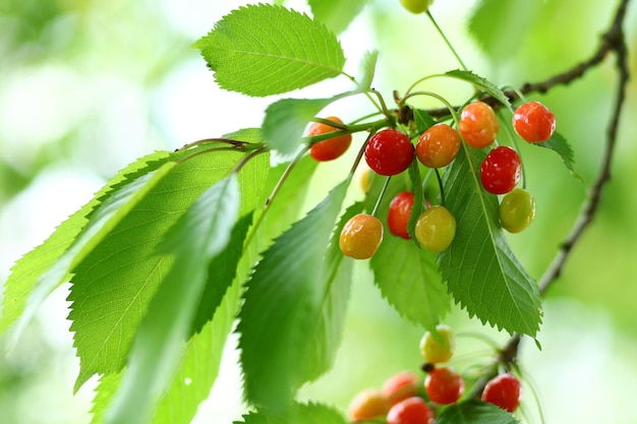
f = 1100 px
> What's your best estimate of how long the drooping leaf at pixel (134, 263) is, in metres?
0.108 m
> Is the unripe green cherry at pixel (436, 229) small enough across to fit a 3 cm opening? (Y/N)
Y
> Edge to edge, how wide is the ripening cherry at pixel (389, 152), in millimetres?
19 mm
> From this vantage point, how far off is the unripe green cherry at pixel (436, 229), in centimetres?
43.6 cm
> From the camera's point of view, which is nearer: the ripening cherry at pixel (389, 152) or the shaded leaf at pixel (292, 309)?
the shaded leaf
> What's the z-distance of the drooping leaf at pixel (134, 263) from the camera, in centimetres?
43.4 cm
